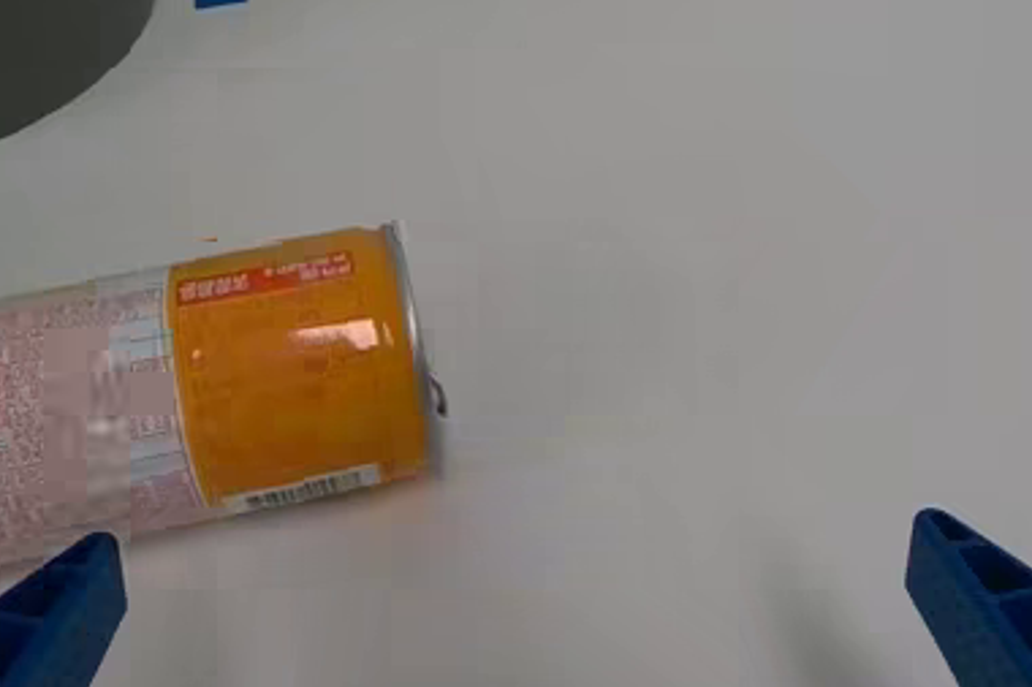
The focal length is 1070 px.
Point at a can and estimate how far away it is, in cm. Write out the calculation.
Location: (291, 370)
Edges: (111, 279), (164, 529)
Span in the image = √((164 − 111)² + (529 − 279)²) = 256 px
Actual span ≈ 5.0 cm
Distance = focal length × actual span ÷ span in the image = 1070 × 5.0 ÷ 256 = 20.9 cm
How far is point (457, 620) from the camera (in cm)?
21.0
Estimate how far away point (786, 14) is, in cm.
36.1
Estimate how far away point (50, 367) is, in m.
0.194
